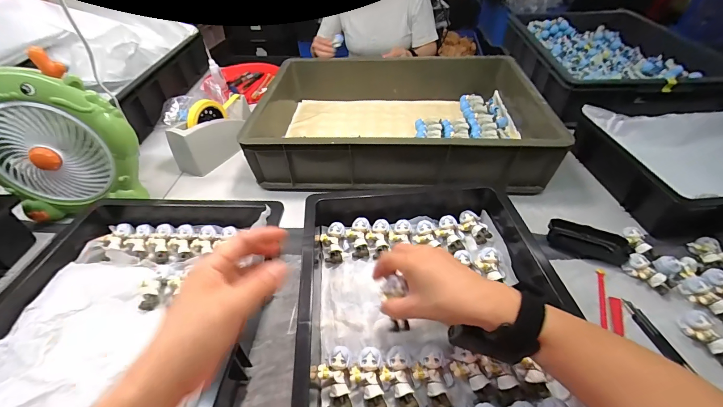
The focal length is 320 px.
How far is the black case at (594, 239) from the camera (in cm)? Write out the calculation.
Edge pixels: (548, 232), (631, 252)
Physical size ≈ 14.5 cm
Size in the image = sqrt((631 - 548)^2 + (252 - 232)^2) = 85 px
Depth = focal length * physical size / size in the image = 320 * 14.5 / 85 = 54.6 cm
